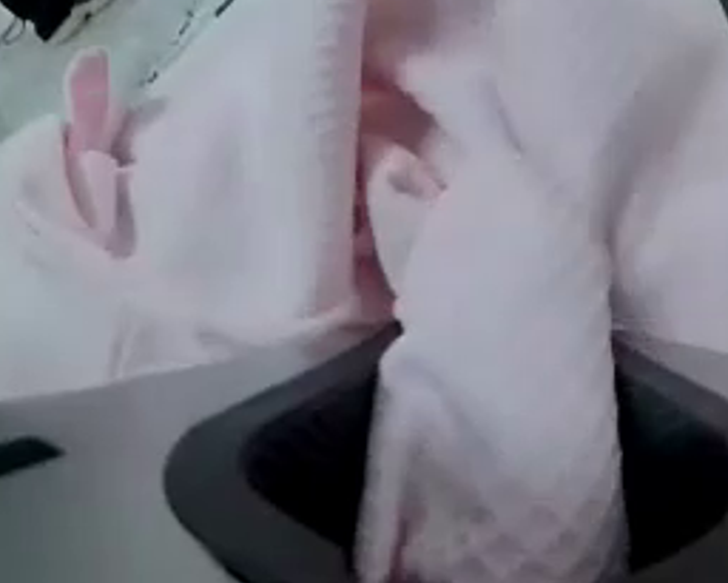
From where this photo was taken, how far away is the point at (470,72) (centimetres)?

around 9.3 centimetres

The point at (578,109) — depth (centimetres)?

around 8.4 centimetres

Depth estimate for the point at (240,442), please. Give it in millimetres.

around 71 millimetres

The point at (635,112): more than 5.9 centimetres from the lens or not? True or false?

true

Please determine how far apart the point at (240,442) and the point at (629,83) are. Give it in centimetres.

around 10.6 centimetres

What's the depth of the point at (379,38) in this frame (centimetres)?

around 9.6 centimetres

